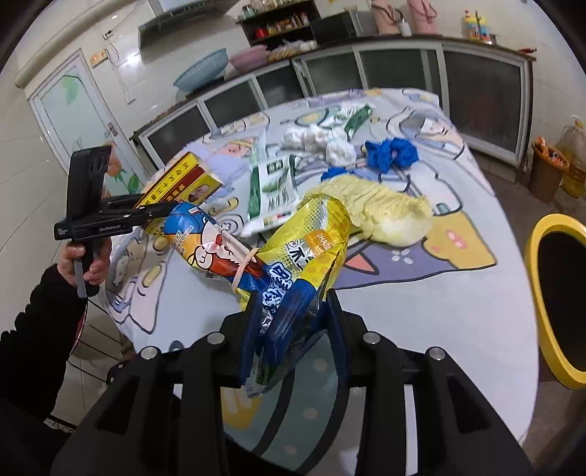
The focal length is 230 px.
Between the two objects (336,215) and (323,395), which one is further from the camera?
(336,215)

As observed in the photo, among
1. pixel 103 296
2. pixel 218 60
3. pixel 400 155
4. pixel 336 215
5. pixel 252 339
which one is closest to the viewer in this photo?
pixel 252 339

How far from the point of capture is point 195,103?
1290 mm

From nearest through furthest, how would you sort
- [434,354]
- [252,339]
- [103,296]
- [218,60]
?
1. [434,354]
2. [252,339]
3. [103,296]
4. [218,60]

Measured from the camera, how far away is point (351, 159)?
307mm

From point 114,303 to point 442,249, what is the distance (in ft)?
1.550

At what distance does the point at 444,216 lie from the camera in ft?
0.645

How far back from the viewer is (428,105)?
41.5 centimetres

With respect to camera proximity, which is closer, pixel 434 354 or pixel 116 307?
pixel 434 354

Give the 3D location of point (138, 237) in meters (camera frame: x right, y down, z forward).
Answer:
(-0.317, 0.000, 0.383)

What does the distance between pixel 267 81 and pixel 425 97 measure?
150.5cm

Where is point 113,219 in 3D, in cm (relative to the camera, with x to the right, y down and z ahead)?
(-19.1, -1.9, 18.3)

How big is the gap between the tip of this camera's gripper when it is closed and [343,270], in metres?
0.080

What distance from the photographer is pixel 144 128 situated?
1207 mm

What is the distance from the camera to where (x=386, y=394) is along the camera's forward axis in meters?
0.049

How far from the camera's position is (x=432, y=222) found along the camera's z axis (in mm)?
196

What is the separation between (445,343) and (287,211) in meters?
0.189

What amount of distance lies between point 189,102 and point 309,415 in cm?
174.5

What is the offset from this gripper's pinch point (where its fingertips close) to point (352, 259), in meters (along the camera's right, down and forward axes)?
(0.053, -0.017, 0.072)

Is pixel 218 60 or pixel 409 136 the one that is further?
pixel 218 60

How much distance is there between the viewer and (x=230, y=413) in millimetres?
132

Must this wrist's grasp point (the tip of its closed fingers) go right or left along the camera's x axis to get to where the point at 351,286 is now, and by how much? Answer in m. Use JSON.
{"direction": "right", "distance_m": 0.047}

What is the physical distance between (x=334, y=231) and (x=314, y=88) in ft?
6.274

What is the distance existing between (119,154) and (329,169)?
221.7 cm

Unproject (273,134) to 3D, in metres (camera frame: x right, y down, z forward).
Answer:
(-0.048, -0.251, 0.506)

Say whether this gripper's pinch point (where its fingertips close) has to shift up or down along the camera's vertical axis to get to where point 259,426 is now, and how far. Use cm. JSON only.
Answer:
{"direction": "down", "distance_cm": 10.2}

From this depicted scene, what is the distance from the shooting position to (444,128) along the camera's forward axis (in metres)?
0.320
